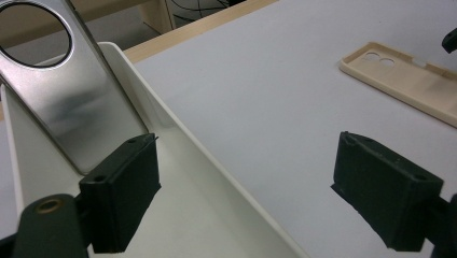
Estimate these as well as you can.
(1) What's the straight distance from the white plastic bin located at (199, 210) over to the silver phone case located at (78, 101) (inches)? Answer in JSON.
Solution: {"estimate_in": 6.0}
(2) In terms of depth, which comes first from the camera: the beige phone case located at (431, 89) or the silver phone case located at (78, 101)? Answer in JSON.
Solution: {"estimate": "silver phone case"}
